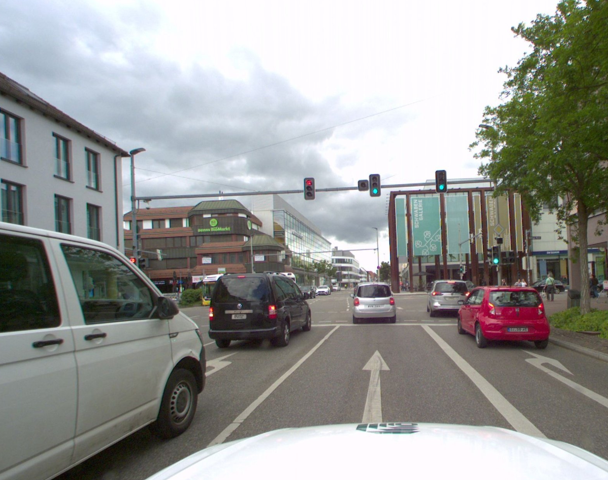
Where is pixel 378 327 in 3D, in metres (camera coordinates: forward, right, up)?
(12.46, 2.61, -2.96)

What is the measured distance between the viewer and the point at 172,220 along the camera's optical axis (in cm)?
7039

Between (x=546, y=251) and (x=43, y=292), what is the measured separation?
52.9 meters

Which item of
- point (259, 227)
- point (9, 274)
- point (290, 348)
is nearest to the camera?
point (9, 274)

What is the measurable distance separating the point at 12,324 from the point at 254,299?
881 cm

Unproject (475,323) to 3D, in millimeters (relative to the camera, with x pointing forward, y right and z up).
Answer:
(8388, 4189, -1991)

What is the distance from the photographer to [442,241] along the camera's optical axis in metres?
45.5

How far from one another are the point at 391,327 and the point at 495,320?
5139 mm

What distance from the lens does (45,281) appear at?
9.34 feet

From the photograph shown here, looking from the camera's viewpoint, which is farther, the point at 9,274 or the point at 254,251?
the point at 254,251

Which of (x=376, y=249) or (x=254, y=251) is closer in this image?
(x=376, y=249)

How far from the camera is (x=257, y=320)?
9016mm

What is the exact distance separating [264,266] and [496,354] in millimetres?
51241

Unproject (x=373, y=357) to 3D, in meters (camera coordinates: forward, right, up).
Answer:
(7.38, 1.45, -2.36)

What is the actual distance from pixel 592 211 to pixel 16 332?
1398cm

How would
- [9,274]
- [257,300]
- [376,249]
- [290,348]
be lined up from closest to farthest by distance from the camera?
[9,274] → [290,348] → [257,300] → [376,249]

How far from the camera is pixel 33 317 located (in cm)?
279

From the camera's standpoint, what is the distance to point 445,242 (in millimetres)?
44993

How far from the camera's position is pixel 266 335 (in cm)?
888

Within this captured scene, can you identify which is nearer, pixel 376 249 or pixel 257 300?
pixel 257 300

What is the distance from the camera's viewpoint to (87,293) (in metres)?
3.13

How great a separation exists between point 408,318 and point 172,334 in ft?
43.0

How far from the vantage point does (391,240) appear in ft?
186
